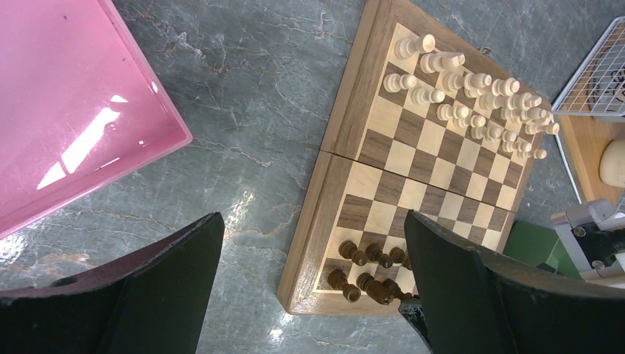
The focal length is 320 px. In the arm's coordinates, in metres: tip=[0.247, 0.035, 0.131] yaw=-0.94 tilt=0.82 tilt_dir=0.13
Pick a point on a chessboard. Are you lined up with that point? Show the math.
Chessboard: at (356, 96)
Going straight down, the gripper lands at: (244, 176)
Gap right in the image ~ 0.090 m
Gap up in the image ~ 0.063 m
Image right, in the arm's axes = (cos(yaw), sin(yaw)) = (cos(-0.94), sin(-0.94)) = (0.590, -0.808)
Image up, in the arm's axes = (-sin(yaw), cos(yaw)) = (0.808, 0.590)
Move = gap right * image right + gap up * image up = 0.090 * (0.590, -0.808) + 0.063 * (0.808, 0.590) = (0.104, -0.036) m
New position = tip + move = (0.247, 0.035) + (0.104, -0.036) = (0.351, -0.001) m
Length of the move = sqrt(0.104**2 + (-0.036)**2) = 0.110 m
Lined up (within 0.02 m)? 0.110 >= 0.02, so no
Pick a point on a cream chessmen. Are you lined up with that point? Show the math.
Cream chessmen: at (472, 96)
Going straight down, the gripper lands at: (244, 176)
Gap right in the image ~ 0.223 m
Gap up in the image ~ 0.068 m
Image right, in the arm's axes = (cos(yaw), sin(yaw)) = (cos(-0.94), sin(-0.94)) = (0.590, -0.808)
Image up, in the arm's axes = (-sin(yaw), cos(yaw)) = (0.808, 0.590)
Move = gap right * image right + gap up * image up = 0.223 * (0.590, -0.808) + 0.068 * (0.808, 0.590) = (0.187, -0.140) m
New position = tip + move = (0.247, 0.035) + (0.187, -0.140) = (0.434, -0.105) m
Length of the move = sqrt(0.187**2 + (-0.140)**2) = 0.234 m
Lined up (within 0.02 m)? 0.234 >= 0.02, so no
